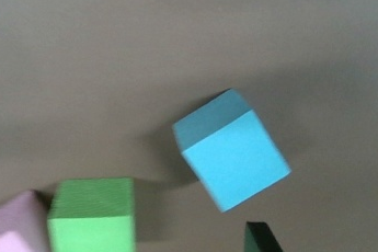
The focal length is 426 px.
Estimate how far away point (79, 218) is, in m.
0.319
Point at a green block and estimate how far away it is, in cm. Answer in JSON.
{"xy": [92, 230], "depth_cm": 32.2}
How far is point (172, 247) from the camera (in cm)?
40.0
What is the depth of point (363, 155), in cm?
38.2
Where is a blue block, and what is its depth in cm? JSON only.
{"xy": [231, 148], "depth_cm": 31.2}
